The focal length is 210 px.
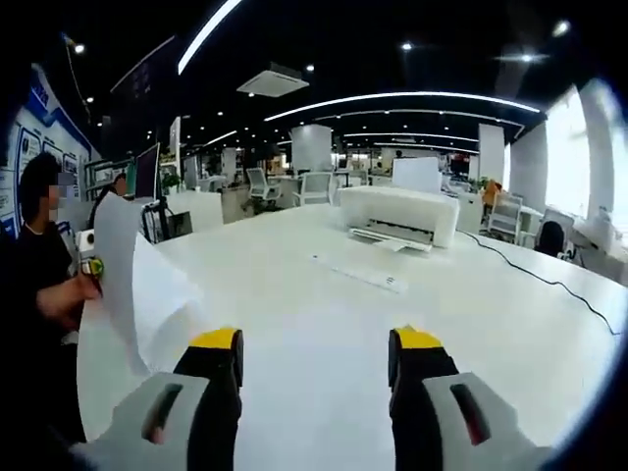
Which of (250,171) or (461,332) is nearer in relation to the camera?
(461,332)

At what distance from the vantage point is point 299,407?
0.160m

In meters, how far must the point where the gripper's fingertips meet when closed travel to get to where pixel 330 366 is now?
0.136

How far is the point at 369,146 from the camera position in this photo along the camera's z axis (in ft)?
17.316

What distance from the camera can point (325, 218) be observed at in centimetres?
91.7

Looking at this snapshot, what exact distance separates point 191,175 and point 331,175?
2.558m

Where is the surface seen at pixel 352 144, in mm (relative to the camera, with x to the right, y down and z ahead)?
(1085, -2683, 5440)

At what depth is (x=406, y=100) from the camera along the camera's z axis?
142.80 inches

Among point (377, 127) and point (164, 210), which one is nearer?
point (164, 210)

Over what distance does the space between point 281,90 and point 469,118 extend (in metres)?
4.584

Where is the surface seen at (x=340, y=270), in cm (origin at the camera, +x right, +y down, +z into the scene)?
(5.9, 7.3, 46.1)

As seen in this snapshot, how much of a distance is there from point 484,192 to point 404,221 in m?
2.510

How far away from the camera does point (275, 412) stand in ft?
0.500

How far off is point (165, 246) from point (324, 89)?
436.4 centimetres

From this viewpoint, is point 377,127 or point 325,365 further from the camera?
point 377,127

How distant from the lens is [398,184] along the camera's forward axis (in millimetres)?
844

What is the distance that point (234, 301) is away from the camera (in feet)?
1.118

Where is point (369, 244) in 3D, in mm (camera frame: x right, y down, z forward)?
(166, 20, 614)

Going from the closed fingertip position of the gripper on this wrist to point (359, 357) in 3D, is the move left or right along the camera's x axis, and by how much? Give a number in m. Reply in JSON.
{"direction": "right", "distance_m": 0.046}

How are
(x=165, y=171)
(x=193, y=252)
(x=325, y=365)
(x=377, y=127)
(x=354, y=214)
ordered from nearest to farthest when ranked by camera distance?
1. (x=325, y=365)
2. (x=193, y=252)
3. (x=354, y=214)
4. (x=165, y=171)
5. (x=377, y=127)

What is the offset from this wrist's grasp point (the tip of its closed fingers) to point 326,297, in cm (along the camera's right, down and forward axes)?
(0.9, 5.3, 23.7)

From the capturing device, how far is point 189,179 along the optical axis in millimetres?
3262

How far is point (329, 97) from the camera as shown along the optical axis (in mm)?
3807

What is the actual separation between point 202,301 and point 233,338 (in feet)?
0.997

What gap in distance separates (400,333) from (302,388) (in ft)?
0.528

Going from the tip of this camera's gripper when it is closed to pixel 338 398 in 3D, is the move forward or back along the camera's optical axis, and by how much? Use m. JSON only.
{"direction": "forward", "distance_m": 0.043}

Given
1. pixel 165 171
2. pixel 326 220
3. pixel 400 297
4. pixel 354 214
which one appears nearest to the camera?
pixel 400 297
